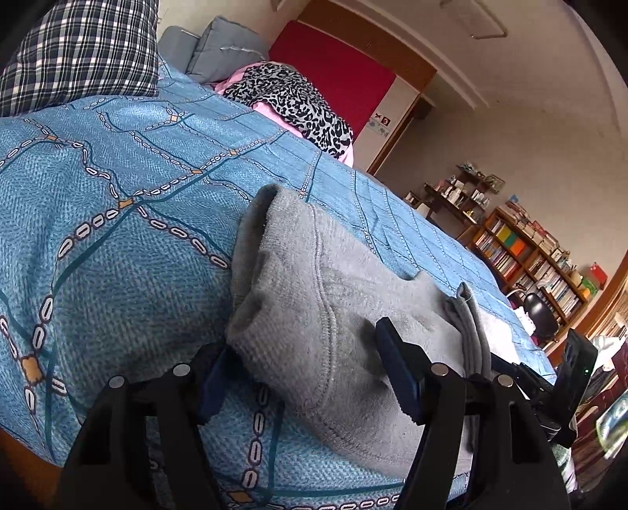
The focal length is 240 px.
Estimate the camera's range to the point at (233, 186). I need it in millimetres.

It's 256 millimetres away.

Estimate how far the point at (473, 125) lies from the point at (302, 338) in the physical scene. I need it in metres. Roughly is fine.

They're about 4.90 metres apart.

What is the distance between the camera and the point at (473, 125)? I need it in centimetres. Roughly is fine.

I'd say 315 centimetres.

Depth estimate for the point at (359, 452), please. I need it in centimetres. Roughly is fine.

Roughly 9 centimetres.

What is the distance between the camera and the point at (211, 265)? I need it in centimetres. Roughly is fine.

It's 14 centimetres away.

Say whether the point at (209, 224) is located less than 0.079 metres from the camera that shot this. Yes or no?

no

